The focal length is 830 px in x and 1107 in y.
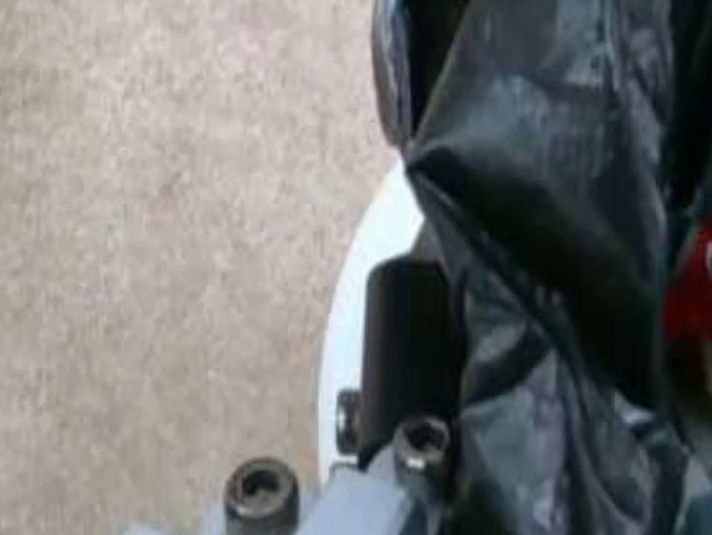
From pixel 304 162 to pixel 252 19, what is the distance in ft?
0.302

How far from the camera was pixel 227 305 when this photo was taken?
19.86 inches

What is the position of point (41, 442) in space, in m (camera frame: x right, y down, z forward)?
(-0.165, 0.069, 0.450)

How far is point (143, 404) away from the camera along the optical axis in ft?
1.545

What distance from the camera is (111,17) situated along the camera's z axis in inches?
21.94

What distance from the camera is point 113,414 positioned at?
1.527 feet

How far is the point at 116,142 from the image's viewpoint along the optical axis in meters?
0.525

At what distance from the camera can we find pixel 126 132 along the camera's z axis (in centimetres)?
52.9

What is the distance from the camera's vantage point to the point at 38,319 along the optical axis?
1.553 feet

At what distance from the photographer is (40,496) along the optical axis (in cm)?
44.0

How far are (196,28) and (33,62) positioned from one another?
0.105 meters

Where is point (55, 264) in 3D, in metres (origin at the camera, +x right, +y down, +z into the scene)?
(-0.171, -0.001, 0.487)

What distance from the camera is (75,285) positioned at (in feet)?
1.595

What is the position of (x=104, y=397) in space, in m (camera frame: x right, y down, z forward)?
(-0.137, 0.053, 0.467)
